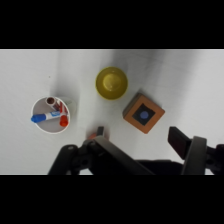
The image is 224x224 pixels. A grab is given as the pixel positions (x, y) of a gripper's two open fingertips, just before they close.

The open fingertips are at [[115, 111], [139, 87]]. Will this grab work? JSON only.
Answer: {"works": false, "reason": "misses"}

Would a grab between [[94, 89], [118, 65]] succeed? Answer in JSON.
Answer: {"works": true}

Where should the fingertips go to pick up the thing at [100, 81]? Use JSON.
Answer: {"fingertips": [[105, 66], [126, 93]]}

